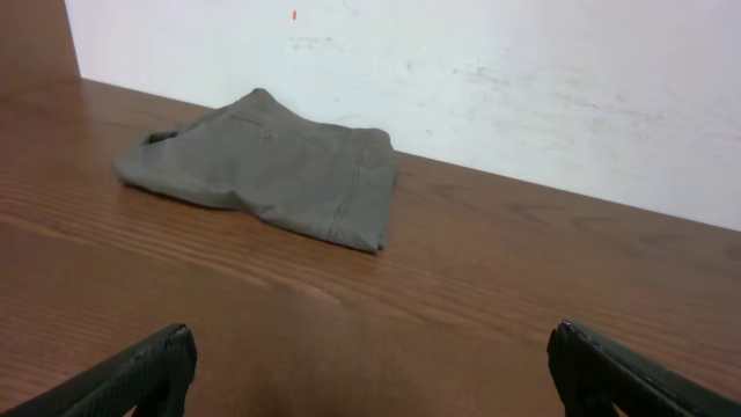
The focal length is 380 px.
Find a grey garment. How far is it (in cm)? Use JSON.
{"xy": [258, 161], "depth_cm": 41.0}
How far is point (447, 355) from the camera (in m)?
0.297
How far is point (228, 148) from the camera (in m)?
0.422
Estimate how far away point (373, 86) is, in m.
0.548
